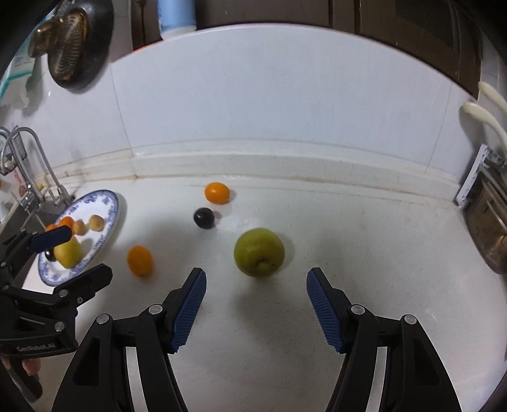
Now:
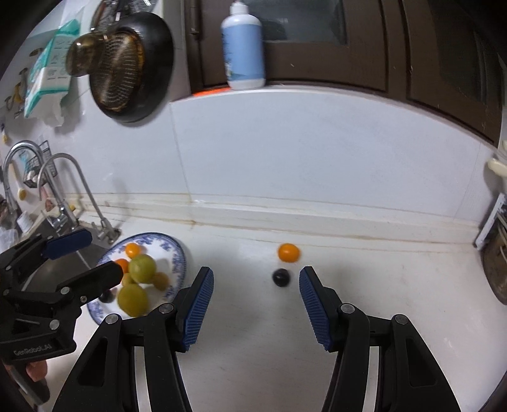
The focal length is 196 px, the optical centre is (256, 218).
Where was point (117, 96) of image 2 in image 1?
[67, 66]
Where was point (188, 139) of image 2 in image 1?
[125, 93]
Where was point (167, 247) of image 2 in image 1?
[107, 201]
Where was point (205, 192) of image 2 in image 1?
[144, 143]
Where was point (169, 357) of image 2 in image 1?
on the gripper
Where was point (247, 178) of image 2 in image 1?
[178, 122]
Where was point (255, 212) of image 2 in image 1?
[189, 157]
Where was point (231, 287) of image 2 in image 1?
[155, 232]
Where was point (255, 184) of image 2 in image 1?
[187, 127]
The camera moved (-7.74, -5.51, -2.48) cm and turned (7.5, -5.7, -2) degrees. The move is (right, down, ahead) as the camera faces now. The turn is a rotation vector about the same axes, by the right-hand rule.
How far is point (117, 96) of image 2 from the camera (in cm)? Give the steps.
Same point in image 1: (67, 66)
Lens distortion: too large to triangulate
Depth by eye ≈ 22.0 cm
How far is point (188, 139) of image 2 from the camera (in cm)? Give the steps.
Same point in image 1: (125, 93)
Lens distortion: too large to triangulate
Depth by eye ≈ 30.1 cm
